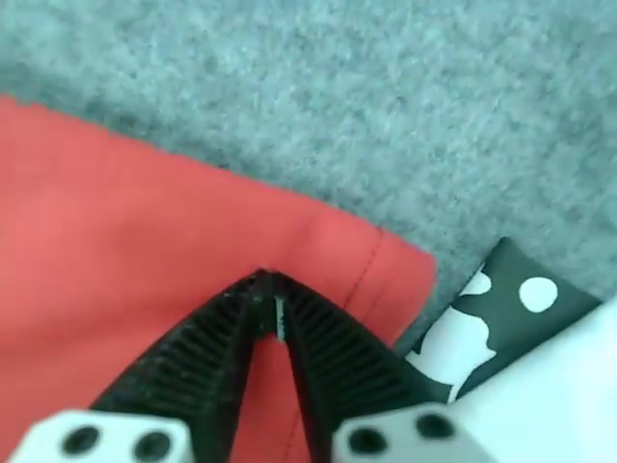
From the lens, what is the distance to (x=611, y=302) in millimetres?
123

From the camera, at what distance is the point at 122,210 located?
110 millimetres

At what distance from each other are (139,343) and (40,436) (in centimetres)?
4.7

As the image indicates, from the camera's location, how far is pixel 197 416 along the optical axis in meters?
0.08

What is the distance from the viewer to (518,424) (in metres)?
0.12

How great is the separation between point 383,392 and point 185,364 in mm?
42

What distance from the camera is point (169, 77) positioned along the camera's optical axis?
110 mm

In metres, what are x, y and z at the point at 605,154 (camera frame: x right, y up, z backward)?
(0.086, 0.020, -0.125)

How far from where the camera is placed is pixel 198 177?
113 millimetres

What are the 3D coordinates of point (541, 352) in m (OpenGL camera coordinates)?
(0.066, -0.035, -0.122)

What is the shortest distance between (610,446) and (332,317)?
87 mm

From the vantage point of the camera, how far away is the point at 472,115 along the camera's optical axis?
119 mm

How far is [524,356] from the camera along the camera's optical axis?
12.4 centimetres

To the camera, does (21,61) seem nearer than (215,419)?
No

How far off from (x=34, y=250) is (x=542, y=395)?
138 mm

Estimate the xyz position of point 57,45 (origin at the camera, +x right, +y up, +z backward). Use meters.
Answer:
(-0.059, 0.043, -0.106)

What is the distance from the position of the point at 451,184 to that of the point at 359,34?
48 mm

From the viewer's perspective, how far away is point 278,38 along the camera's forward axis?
0.11 m

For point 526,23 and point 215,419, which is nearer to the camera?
point 215,419

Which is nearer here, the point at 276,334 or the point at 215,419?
the point at 215,419

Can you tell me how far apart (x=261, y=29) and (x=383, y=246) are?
66 millimetres
